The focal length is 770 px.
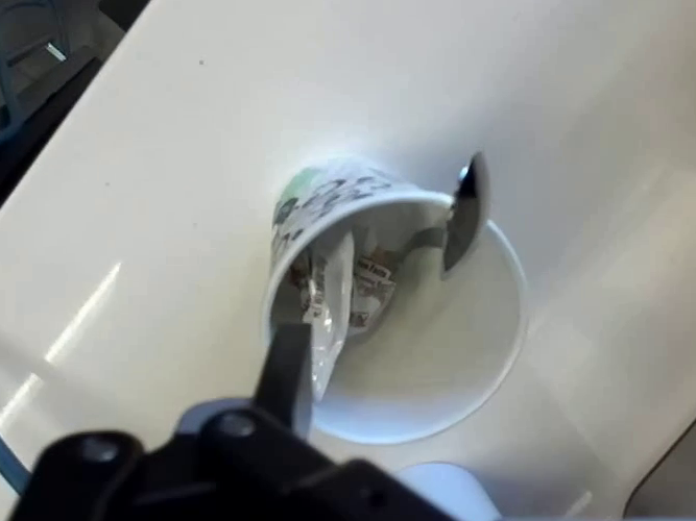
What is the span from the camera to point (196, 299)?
1.158ft

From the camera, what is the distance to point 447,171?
0.354m

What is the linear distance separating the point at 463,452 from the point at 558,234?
129 millimetres

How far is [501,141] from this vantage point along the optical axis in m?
0.353

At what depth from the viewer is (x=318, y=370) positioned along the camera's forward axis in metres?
0.262

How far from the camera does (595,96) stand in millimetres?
354

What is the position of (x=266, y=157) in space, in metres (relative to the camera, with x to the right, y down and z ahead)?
(-0.035, -0.045, 0.336)

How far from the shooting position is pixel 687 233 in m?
0.389

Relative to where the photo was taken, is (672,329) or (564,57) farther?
(672,329)

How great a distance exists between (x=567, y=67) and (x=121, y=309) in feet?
0.754

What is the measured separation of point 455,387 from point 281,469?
0.631 feet

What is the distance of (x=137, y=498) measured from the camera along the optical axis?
4.03 inches

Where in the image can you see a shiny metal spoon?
(469, 215)

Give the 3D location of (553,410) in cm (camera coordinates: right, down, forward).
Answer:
(11.2, 8.2, 41.2)

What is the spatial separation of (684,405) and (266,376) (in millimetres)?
364

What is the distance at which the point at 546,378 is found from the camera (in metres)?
0.404

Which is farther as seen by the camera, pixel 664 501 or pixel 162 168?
pixel 664 501

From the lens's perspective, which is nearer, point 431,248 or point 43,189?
point 43,189
